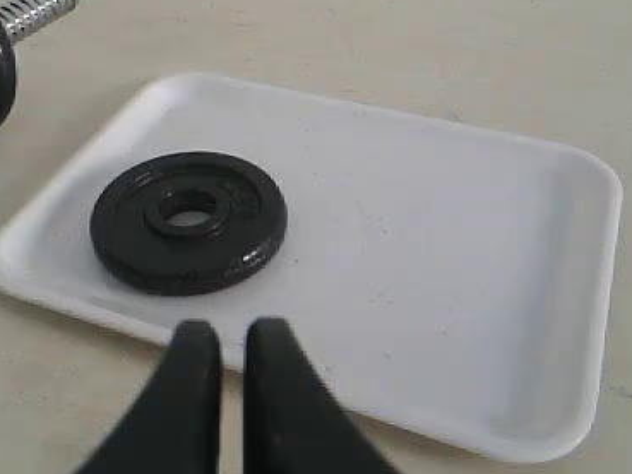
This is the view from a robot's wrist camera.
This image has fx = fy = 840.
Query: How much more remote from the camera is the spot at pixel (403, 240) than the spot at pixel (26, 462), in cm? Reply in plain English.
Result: Looks like 9.4 centimetres.
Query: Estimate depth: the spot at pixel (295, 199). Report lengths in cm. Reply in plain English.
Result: About 42.3 centimetres.
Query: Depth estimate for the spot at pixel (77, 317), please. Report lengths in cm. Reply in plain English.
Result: I'd say 35.5 centimetres.
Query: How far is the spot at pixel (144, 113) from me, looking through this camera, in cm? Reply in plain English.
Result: 47.7 centimetres from the camera.
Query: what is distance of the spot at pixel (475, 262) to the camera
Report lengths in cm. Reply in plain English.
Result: Its depth is about 39.1 centimetres.
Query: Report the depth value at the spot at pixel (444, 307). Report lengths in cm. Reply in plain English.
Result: I'd estimate 37.1 centimetres.
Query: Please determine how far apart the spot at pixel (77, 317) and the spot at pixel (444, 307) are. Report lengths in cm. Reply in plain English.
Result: Around 15.6 centimetres.
